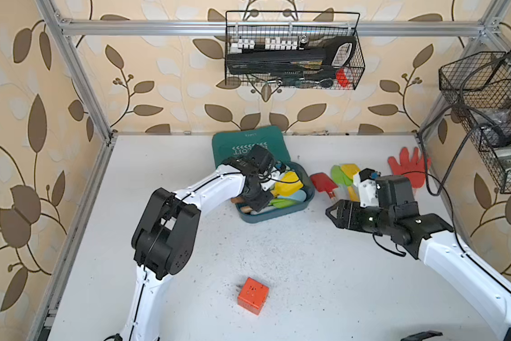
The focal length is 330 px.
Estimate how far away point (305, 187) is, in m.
1.059
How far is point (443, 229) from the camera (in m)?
0.582
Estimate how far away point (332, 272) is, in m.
0.904
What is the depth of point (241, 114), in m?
1.201
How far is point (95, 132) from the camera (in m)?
1.220
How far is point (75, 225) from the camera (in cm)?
105.2
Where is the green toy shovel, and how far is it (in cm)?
(336, 170), 112.1 cm
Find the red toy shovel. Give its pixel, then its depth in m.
(321, 180), 1.095 m
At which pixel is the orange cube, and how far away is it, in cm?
(253, 296), 80.9 cm
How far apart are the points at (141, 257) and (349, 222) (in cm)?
44.8
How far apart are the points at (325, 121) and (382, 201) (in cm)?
58.9
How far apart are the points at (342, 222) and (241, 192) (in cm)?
24.8
